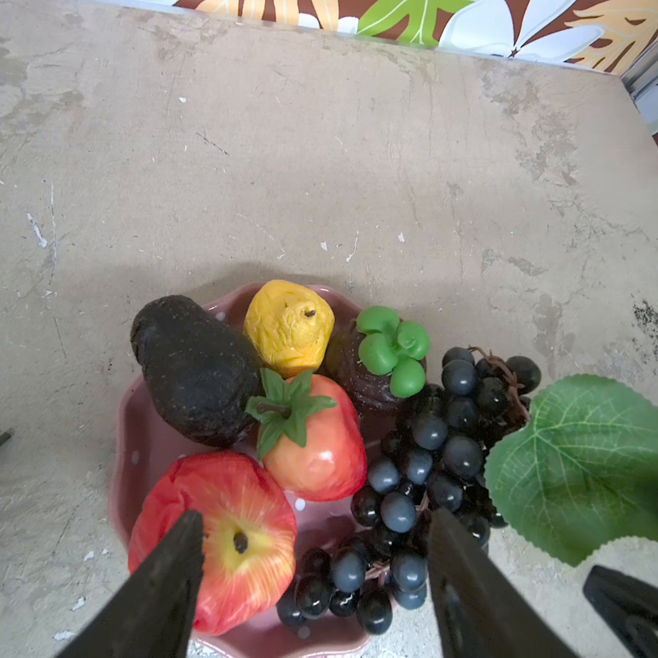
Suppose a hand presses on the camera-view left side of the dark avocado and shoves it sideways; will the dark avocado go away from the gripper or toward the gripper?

toward the gripper

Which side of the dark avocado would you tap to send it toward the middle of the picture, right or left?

left

